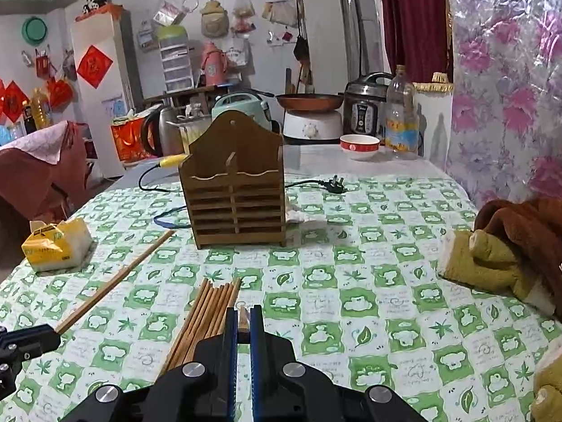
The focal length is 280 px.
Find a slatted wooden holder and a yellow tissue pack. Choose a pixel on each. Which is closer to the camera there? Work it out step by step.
Slatted wooden holder: pixel (232, 175), depth ≈ 36.6 cm
Yellow tissue pack: pixel (52, 246), depth ≈ 40.6 cm
Depths: 36.6 < 40.6
Closer: slatted wooden holder
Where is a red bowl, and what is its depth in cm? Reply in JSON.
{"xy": [352, 142], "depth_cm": 69.5}
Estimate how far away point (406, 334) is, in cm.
24.8
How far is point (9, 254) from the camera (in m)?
1.605
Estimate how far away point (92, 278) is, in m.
0.400
